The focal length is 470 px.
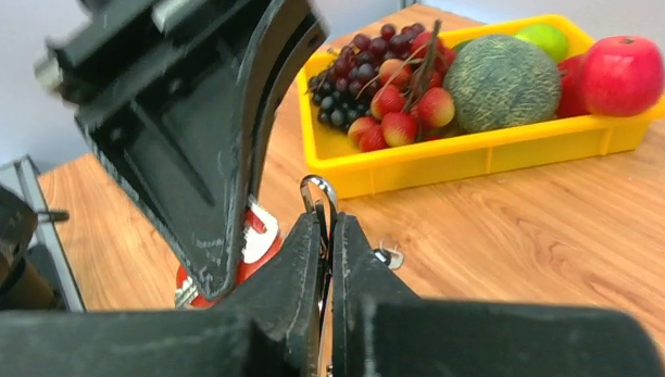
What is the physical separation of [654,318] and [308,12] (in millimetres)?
364

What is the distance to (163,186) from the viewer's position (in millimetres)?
180

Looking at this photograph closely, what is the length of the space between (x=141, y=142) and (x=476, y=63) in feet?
1.241

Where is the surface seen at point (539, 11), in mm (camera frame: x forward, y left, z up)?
(716, -323, 277)

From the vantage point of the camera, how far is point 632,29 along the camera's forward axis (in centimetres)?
62.0

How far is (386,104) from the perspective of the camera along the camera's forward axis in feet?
1.656

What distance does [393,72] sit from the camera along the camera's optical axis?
0.520 meters

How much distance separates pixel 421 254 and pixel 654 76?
263mm

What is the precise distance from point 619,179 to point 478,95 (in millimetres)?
172

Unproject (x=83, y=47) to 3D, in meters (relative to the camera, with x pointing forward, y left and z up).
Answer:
(0.158, 0.086, 0.049)

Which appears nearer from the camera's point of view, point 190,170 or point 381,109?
point 190,170

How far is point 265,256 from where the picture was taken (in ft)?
0.587

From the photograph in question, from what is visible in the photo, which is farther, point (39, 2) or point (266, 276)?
point (39, 2)

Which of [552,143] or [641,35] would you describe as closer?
[552,143]

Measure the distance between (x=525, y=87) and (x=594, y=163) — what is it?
0.415ft

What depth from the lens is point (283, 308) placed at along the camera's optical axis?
7.7cm

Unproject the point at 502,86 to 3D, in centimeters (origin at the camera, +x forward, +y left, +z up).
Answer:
(45.4, -16.7, 10.0)

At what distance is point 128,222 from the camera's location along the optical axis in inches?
20.68

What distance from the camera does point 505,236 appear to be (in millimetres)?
444

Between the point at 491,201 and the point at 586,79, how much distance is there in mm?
146

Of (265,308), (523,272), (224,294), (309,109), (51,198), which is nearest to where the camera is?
(265,308)

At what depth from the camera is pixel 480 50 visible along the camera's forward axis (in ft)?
1.545

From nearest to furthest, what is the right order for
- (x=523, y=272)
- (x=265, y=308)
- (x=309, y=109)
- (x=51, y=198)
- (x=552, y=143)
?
(x=265, y=308) → (x=523, y=272) → (x=552, y=143) → (x=309, y=109) → (x=51, y=198)
